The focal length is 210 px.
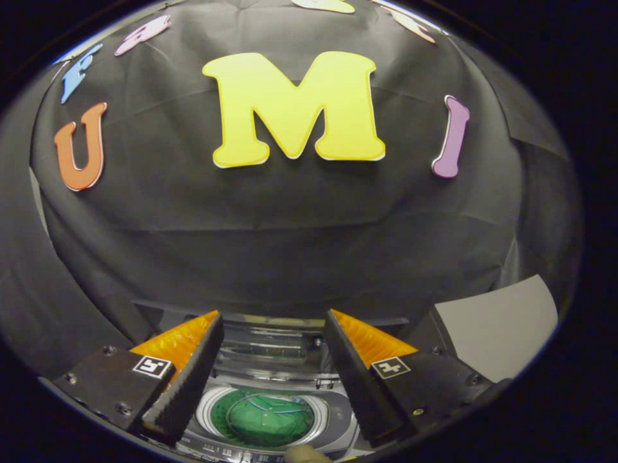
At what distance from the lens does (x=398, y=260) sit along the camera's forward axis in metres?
0.591

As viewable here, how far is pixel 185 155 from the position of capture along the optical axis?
0.359 metres

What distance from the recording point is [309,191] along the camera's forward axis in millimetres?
442

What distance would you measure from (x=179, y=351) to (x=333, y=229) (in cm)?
45.6

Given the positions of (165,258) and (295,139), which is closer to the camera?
(295,139)

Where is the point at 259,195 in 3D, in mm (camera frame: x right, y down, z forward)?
(-107, -89, 435)

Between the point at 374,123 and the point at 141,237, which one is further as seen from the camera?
the point at 141,237

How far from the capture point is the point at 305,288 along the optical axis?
0.609 meters

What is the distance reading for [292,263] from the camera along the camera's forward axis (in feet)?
1.809

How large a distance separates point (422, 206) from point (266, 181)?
1.347 feet

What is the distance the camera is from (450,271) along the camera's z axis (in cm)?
65.6

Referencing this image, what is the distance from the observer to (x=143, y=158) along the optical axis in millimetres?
337

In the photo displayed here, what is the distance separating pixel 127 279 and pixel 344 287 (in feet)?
2.573

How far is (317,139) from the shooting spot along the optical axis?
375 mm

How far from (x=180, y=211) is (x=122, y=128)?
0.313m

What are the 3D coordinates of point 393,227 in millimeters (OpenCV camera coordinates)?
(227, -13, 525)

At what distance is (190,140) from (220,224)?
239 mm

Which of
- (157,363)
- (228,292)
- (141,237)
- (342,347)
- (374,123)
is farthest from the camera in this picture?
(228,292)

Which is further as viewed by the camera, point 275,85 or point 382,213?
point 382,213

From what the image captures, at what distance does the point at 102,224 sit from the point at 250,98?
0.610m

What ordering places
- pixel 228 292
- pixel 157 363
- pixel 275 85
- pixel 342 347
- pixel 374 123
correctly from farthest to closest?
pixel 228 292
pixel 374 123
pixel 275 85
pixel 342 347
pixel 157 363

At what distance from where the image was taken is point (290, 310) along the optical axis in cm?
66.6

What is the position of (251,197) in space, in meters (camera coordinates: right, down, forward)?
(-0.124, -0.085, 0.435)
